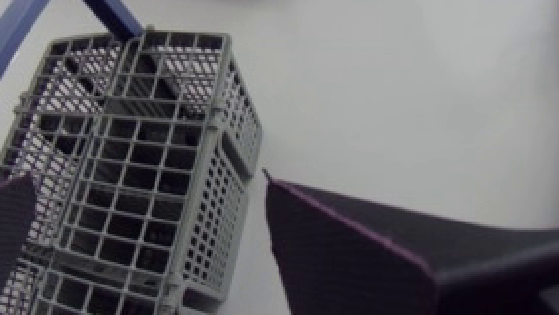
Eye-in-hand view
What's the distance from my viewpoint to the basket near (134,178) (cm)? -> 25.1 centimeters
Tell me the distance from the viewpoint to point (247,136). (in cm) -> 33.4 centimeters
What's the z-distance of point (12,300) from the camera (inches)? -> 8.5 inches
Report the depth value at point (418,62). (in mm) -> 378 millimeters
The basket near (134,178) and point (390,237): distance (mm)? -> 214 millimeters
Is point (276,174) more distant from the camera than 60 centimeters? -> nope
